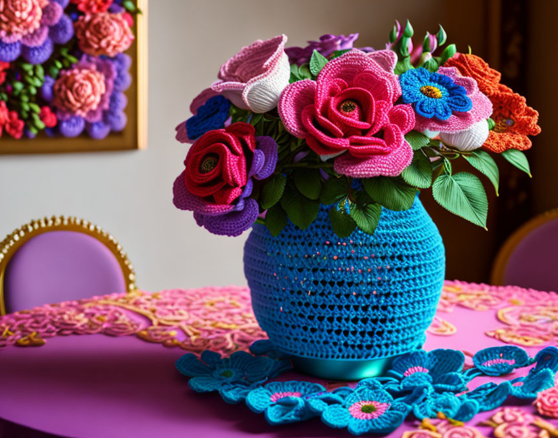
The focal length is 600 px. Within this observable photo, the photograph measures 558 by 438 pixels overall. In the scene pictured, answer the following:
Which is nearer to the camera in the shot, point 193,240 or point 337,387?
point 337,387

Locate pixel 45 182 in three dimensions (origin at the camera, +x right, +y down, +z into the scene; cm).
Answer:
(-89, -14, 227)

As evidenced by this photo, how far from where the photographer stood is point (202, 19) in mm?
2474

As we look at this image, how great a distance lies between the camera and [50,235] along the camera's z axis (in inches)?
58.7

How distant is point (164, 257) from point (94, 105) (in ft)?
2.26

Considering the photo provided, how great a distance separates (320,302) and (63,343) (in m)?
0.48

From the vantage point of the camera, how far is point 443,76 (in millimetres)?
768

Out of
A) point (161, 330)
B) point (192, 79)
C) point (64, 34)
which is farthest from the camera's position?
point (192, 79)

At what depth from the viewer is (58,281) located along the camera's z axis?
4.96 feet

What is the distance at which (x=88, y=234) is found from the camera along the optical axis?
1538 millimetres

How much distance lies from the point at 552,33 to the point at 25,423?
249 centimetres

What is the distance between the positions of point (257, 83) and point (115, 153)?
1754mm

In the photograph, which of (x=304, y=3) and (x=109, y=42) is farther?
(x=304, y=3)

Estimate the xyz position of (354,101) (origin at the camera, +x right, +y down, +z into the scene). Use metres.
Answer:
(0.09, -0.14, 0.73)

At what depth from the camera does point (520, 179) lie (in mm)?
2611

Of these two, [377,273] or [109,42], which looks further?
[109,42]

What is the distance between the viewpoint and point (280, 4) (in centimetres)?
257

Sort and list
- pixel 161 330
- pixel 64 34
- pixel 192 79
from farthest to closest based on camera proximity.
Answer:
pixel 192 79, pixel 64 34, pixel 161 330

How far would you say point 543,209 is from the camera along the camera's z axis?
259cm

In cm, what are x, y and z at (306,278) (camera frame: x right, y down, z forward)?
(4, 8, 77)

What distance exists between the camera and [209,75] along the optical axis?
2.51 meters

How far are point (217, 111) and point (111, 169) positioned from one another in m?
1.67

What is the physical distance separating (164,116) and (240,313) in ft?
4.87
